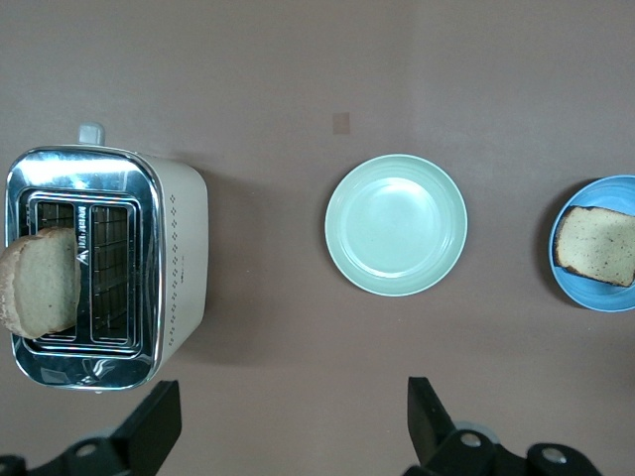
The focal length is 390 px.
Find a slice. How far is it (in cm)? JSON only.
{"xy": [38, 263], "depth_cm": 35.5}
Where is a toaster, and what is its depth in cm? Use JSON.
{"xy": [133, 205], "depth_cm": 36.9}
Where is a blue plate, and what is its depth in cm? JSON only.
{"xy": [609, 192], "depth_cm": 54.6}
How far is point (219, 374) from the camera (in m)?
0.583
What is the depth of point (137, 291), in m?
0.381
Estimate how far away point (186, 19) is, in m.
0.517
